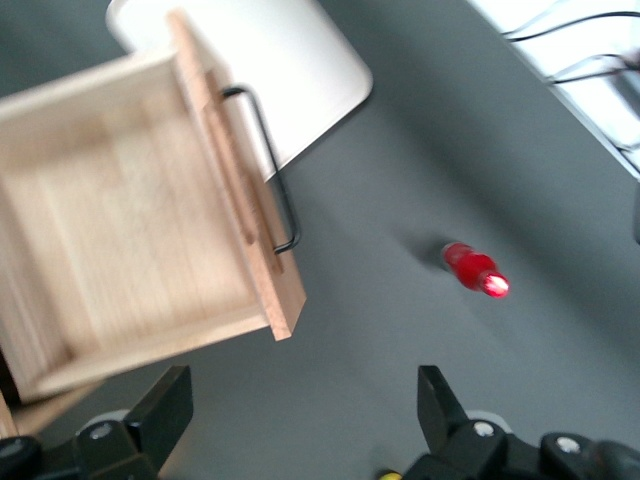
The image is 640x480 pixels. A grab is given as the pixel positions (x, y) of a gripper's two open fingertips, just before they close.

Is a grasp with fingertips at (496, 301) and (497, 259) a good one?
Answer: Yes

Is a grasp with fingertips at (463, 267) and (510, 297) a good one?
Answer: Yes

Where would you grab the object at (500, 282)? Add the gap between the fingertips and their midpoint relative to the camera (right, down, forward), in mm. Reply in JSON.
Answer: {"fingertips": [[458, 288], [512, 259]], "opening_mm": 74, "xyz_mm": [199, 42, 477]}

